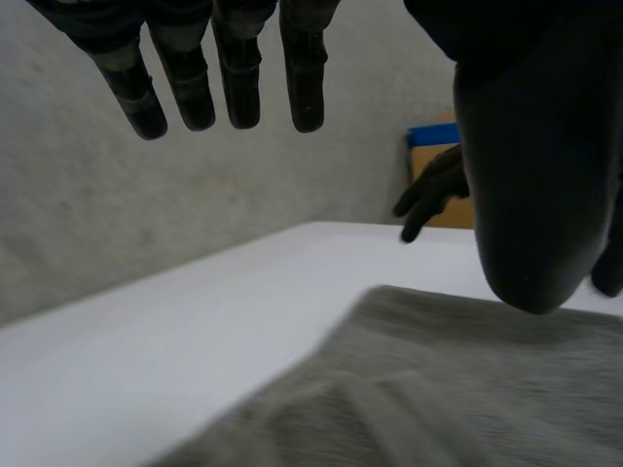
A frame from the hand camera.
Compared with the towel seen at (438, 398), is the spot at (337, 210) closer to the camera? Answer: no
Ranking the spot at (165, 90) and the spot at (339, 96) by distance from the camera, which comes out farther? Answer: spot at (339, 96)
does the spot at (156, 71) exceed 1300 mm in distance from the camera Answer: no
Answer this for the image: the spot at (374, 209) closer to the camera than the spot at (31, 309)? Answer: no
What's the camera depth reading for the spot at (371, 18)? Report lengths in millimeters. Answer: 1156
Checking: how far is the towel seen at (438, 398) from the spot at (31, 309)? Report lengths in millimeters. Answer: 584
